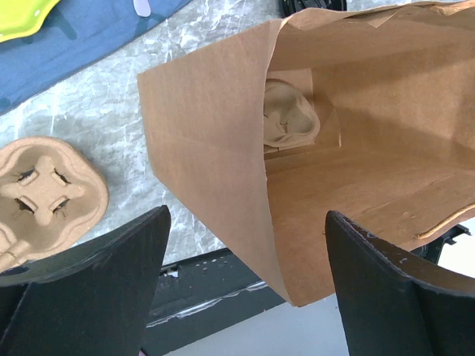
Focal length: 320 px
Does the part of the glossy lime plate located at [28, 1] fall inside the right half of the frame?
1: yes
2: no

2

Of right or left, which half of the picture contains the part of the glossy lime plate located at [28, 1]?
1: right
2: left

2

